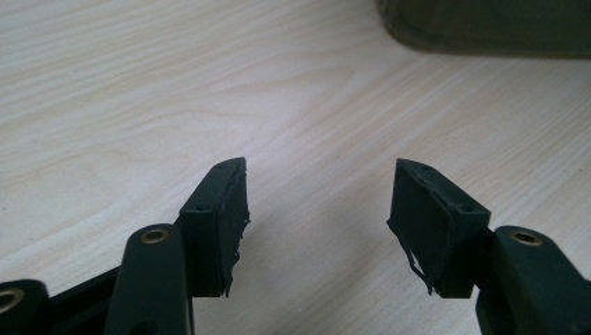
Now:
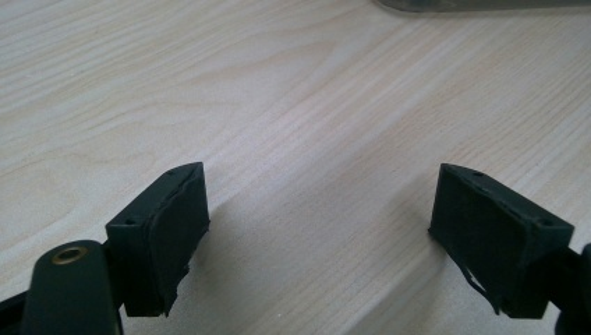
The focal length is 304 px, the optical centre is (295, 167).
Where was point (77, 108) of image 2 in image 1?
[117, 107]
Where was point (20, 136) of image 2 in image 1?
[64, 129]
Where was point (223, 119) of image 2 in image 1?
[253, 130]
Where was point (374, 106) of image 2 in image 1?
[388, 130]
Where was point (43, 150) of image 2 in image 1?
[86, 144]
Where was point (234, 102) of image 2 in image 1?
[263, 115]
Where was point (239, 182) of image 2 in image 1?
[266, 189]
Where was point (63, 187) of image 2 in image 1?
[104, 181]
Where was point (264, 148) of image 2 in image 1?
[289, 160]
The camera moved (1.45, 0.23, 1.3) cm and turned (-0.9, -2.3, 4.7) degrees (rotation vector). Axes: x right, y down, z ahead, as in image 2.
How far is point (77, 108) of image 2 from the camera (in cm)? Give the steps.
Match in image 1: (117, 107)
Lens distortion: small
Corrected for the turn = (117, 107) rotated by (0.9, 2.3, -4.7) degrees = (128, 117)
Disparity in x = 128 - 77 = 51 px
Pixels from centre = 128 - 295 = -167 px
Depth = (focal length * move right - pixels from centre * move ahead) / disparity = (304 * 1.45 - (-167) * 1.3) / 51 = (440.8 - (-217.1)) / 51 = 657.9 / 51 = 12.9 cm
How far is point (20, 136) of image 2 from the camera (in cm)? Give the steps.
Match in image 1: (64, 129)
Lens distortion: small
Corrected for the turn = (64, 129) rotated by (0.9, 2.3, -4.7) degrees = (80, 143)
Disparity in x = 80 - 20 = 60 px
Pixels from centre = 80 - 295 = -215 px
Depth = (focal length * move right - pixels from centre * move ahead) / disparity = (304 * 1.45 - (-215) * 1.3) / 60 = (440.8 - (-279.5)) / 60 = 720.3 / 60 = 12.0 cm
